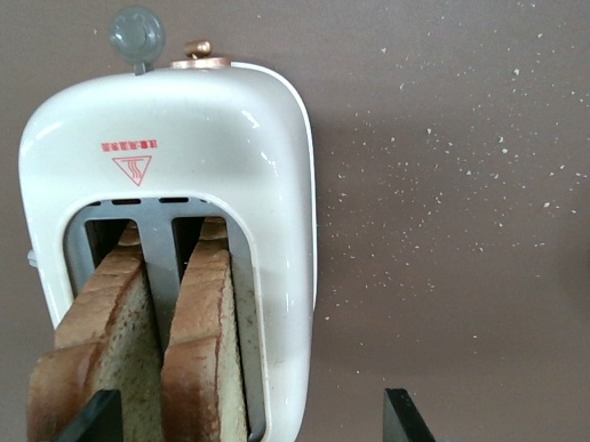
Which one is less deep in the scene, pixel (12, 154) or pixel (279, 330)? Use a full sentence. Depth-wise, of pixel (12, 154) and pixel (279, 330), the nearer is pixel (279, 330).
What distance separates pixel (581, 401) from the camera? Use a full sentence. The distance between the camera and pixel (581, 401) comes out to 40.8 cm.
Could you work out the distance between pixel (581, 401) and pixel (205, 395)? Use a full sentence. The distance from pixel (581, 401) to pixel (205, 395) is 41.0 cm.
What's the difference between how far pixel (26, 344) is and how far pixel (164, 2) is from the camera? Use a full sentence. From the viewpoint, pixel (26, 344) is farther than pixel (164, 2) by approximately 10.6 cm.
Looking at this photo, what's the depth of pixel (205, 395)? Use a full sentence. The distance from the camera to pixel (205, 395) is 14.4 cm.
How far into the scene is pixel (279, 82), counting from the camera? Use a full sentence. Pixel (279, 82) appears at a camera distance of 29.5 cm.
